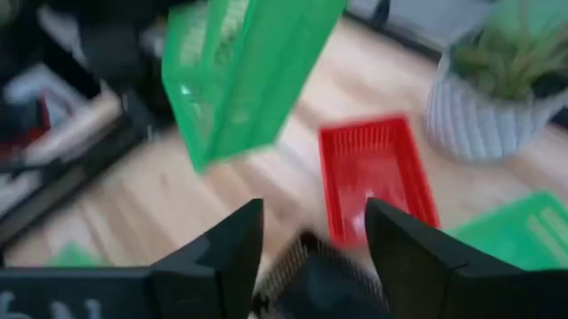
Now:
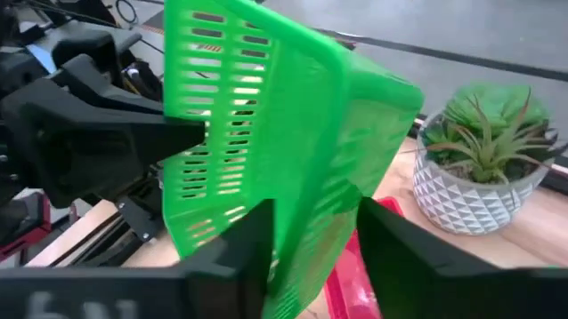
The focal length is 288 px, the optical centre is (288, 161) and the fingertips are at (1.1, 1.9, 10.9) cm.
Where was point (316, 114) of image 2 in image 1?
out of view
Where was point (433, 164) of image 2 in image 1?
[455, 78]
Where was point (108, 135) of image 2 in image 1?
out of view
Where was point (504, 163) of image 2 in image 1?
[532, 80]
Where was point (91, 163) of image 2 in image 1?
out of view
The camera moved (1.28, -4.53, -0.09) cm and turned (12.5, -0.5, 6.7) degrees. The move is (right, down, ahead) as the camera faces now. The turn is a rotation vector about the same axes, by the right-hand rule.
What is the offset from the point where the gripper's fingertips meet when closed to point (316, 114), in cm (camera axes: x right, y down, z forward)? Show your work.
In image 1: out of view, so can't triangulate
Depth ~ 15.2 cm
Right of the camera = (x - centre x) * depth / focal length = (316 - 288) * 15.2 / 288 = 1.5 cm
Down from the camera = (y - centre y) * depth / focal length = (114 - 161) * 15.2 / 288 = -2.5 cm
From the fingertips = (right, down, depth) - fingertips = (1.5, -2.5, 15.2) - (1.1, 1.9, 10.9) = (0.4, -4.4, 4.3) cm
Would closing now pinch that exact spot? no
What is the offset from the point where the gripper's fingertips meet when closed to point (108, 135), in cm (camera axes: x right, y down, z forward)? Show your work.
In image 1: out of view, so can't triangulate
Depth ~ 14.5 cm
Right of the camera = (x - centre x) * depth / focal length = (108 - 288) * 14.5 / 288 = -9.1 cm
Down from the camera = (y - centre y) * depth / focal length = (135 - 161) * 14.5 / 288 = -1.3 cm
From the fingertips = (right, down, depth) - fingertips = (-9.1, -1.3, 14.5) - (1.1, 1.9, 10.9) = (-10.2, -3.2, 3.6) cm
Would closing now pinch that exact spot? no
